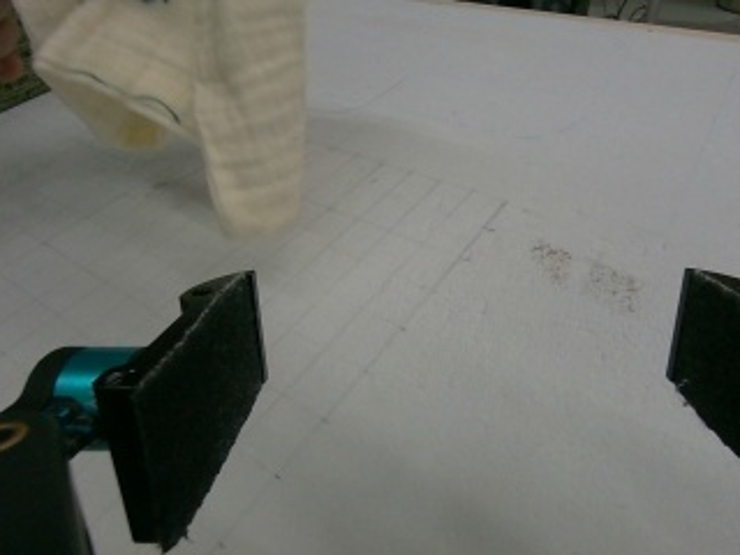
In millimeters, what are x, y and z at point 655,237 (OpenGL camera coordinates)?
(130, 18, -217)

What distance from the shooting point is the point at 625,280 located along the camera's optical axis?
0.202 meters

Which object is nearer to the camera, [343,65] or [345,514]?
[345,514]

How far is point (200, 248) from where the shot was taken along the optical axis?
0.837 feet

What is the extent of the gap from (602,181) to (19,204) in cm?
32.8

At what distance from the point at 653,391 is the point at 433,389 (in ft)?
0.249

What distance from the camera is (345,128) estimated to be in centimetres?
32.5

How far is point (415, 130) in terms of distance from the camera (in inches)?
12.25

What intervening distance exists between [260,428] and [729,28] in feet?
8.192

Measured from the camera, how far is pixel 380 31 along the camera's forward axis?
0.448 meters

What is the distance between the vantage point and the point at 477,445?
0.531ft

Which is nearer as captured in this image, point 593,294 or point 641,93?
point 593,294

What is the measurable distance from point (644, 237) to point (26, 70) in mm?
462

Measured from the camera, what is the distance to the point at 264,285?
0.230 meters

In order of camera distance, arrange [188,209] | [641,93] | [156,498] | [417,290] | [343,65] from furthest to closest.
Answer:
[343,65], [641,93], [188,209], [417,290], [156,498]

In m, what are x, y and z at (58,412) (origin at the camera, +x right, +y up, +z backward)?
(-0.043, -0.019, -0.073)

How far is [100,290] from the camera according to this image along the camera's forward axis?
0.244 metres

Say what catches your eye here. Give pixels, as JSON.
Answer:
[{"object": "cloth", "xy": [225, 93]}]
